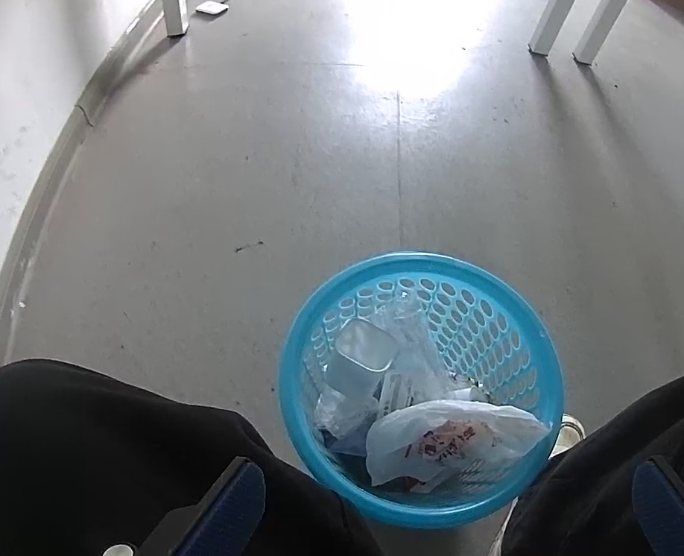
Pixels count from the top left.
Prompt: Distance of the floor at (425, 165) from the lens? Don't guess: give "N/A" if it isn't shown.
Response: approximately 84.1 centimeters

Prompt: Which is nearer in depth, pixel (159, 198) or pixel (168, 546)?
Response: pixel (168, 546)

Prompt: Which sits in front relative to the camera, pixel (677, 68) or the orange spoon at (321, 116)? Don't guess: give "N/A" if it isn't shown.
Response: N/A

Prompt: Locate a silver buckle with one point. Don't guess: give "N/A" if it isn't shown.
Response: N/A

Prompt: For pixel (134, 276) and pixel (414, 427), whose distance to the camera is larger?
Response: pixel (134, 276)

